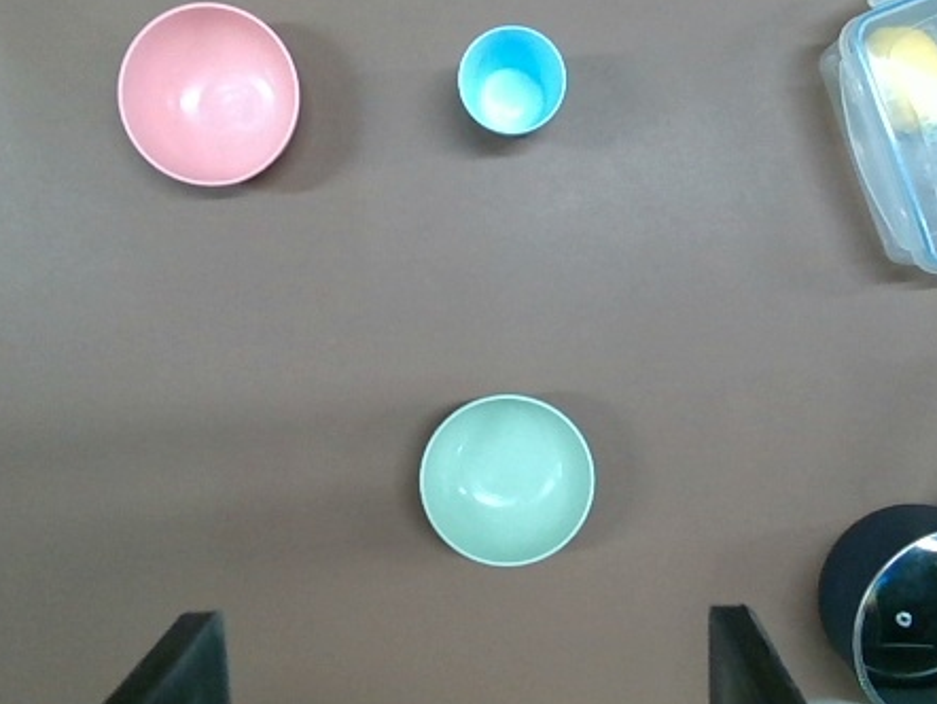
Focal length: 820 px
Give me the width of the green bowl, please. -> 13.9 centimeters
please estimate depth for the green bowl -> 67.7 centimeters
